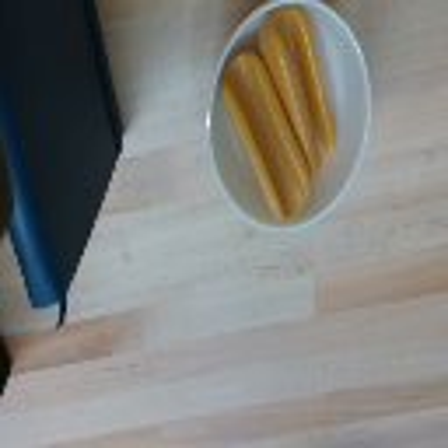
What does the food at pixel <278, 106> measure across? Use a full sentence.
The width of the food at pixel <278, 106> is 7.0 centimetres.

Give me the range from the camera to the food at pixel <278, 106>. Use a full sentence.
The depth of the food at pixel <278, 106> is 29.7 centimetres.

i need the depth for the bowl
Use a full sentence.
The estimated depth of the bowl from the camera is 30.8 centimetres.

